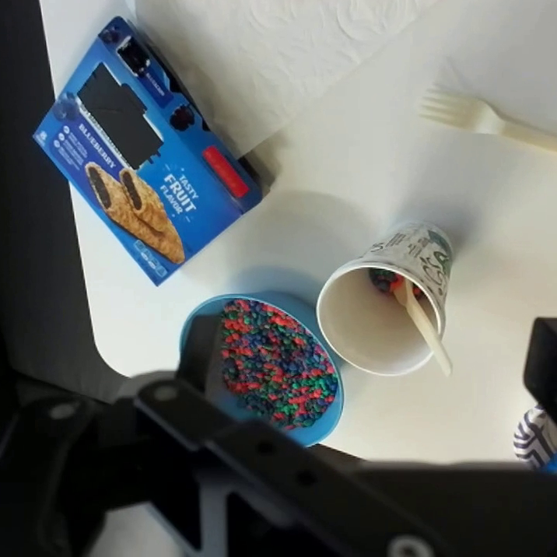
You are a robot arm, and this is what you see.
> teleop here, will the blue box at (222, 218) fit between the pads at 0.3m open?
yes
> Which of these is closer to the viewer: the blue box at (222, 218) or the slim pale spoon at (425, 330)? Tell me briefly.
The slim pale spoon is closest.
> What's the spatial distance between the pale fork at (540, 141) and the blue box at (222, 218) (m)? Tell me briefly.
Just about 0.264m.
